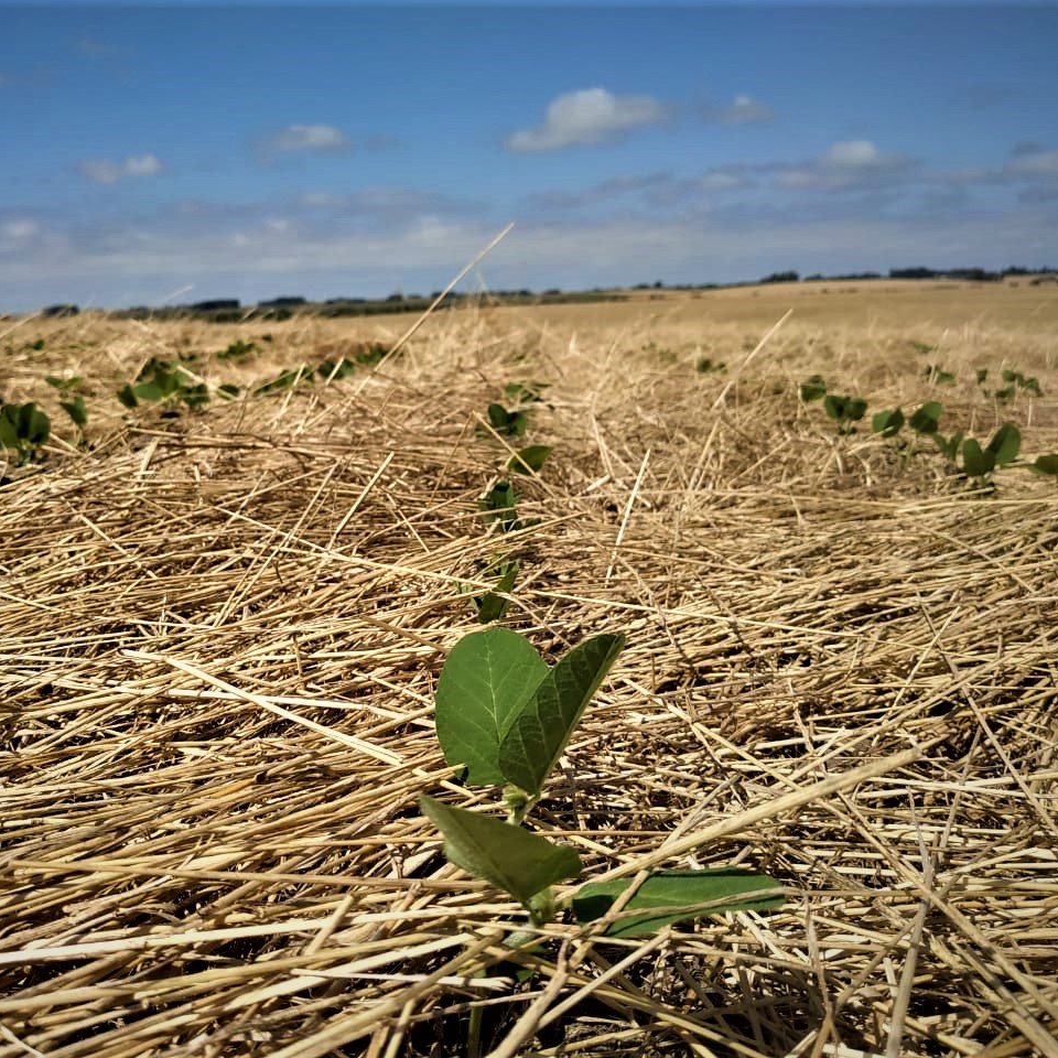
The green soybean leaf near (x=676, y=899) is how far from the camera, in inches? 8.0 in
Farther one, the small green sprout near (x=522, y=755) or the point at (x=778, y=732)? the point at (x=778, y=732)
the camera and the point at (x=473, y=691) more than 4.4 in apart? yep
I want to know how far the point at (x=385, y=790) is from the camera. Report lengths in inches. 10.6 in
At what distance from the camera does the point at (x=1037, y=723) appear, in inches? 12.6 in
What's the as-the-crow-flies distance from the small green sprout near (x=522, y=755) to the point at (x=473, y=691), in inches? 1.2 in
